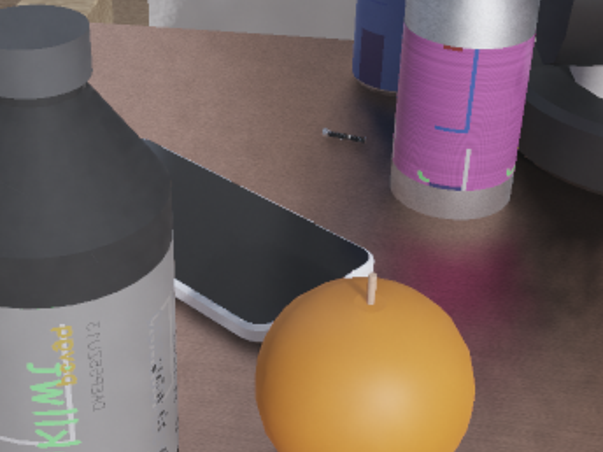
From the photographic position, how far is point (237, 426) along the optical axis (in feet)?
1.238

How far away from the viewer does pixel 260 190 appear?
51.1 centimetres

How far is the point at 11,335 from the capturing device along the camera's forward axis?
0.924 ft

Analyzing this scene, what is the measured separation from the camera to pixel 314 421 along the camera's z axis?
32.1 cm

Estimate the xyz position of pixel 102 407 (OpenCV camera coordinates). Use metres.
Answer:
(-0.054, 0.050, 0.300)

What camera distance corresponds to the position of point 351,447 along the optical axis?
12.58 inches

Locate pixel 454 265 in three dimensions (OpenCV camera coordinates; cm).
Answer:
(6.4, 1.6, 46.5)

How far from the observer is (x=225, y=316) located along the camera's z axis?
1.372 ft

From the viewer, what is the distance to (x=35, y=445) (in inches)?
11.88

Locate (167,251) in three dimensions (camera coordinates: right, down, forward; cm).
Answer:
(-3.7, 0.7, 30.1)

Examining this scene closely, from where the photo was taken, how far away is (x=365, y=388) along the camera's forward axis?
31.7 cm

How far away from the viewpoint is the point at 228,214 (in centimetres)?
47.7
